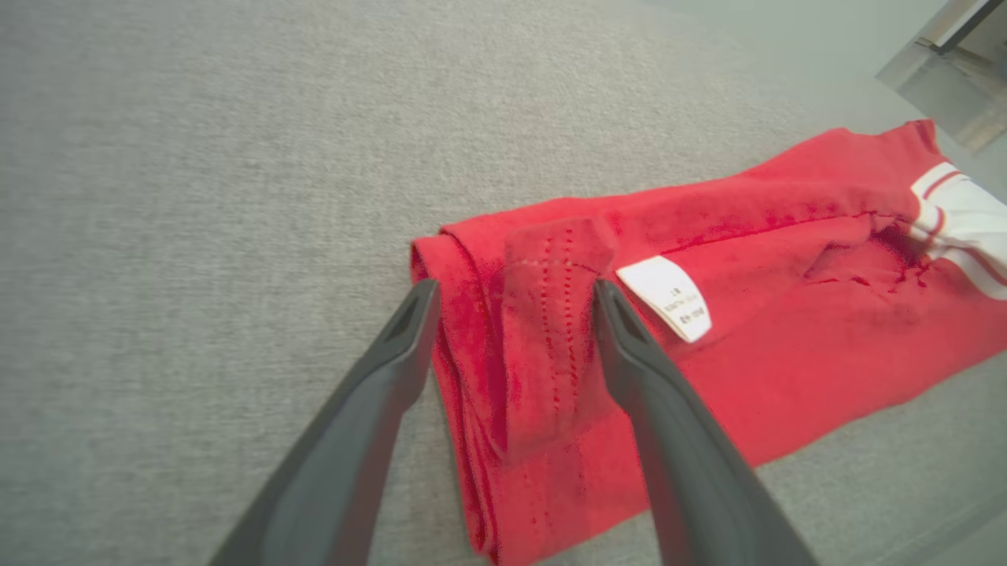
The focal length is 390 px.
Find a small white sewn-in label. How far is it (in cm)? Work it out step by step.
Location: (664, 299)
Endpoints: (639, 262), (708, 330)
Size in pixels = √((708 − 639)² + (330 − 262)²) = 97 px
True size ≈ 3.1 cm
Distance = focal length × true size ÷ size in pixels = 390 × 3.1 ÷ 97 = 12.5 cm
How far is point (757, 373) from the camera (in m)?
0.150
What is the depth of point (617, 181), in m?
0.184
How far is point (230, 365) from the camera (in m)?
0.109
